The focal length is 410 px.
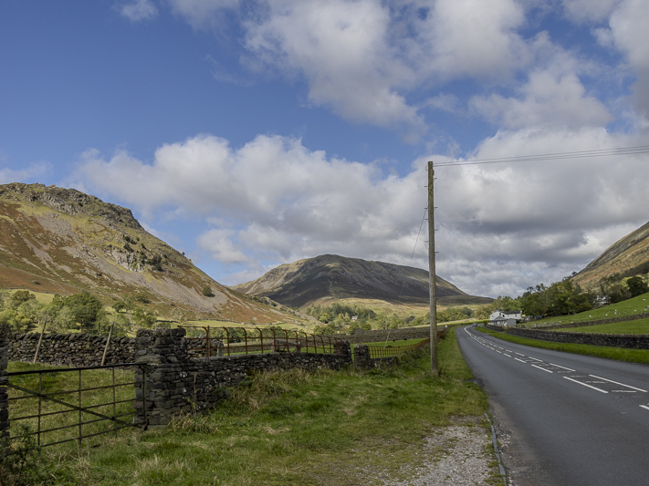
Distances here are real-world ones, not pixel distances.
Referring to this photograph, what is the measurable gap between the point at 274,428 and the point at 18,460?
682 cm

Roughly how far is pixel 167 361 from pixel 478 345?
57087mm

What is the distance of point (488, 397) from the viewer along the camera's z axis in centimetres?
1725

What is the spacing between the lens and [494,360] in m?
35.3

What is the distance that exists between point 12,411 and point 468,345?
193 feet

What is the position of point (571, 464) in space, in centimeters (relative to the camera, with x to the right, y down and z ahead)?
(463, 416, 782)

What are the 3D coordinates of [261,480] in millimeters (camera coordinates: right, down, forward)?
(-1173, 4408, 7489)

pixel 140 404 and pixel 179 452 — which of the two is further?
pixel 140 404

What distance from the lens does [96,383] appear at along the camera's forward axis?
18.2 metres

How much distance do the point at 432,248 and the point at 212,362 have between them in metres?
14.9

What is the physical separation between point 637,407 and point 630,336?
27.2 meters

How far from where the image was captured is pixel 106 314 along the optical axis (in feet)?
251

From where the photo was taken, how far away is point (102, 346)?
2434cm

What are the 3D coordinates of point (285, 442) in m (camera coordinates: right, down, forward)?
(-0.99, 4.99, 10.12)

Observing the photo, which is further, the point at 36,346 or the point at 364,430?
the point at 36,346

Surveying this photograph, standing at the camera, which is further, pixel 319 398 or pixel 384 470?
pixel 319 398

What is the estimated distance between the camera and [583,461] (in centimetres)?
790

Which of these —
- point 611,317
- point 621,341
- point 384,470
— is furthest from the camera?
point 611,317

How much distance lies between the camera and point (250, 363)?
1729 centimetres

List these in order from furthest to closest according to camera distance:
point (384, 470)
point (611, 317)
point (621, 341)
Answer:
point (611, 317)
point (621, 341)
point (384, 470)

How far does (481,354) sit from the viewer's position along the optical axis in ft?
143

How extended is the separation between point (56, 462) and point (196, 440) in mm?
3123

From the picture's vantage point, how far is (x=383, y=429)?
39.7ft
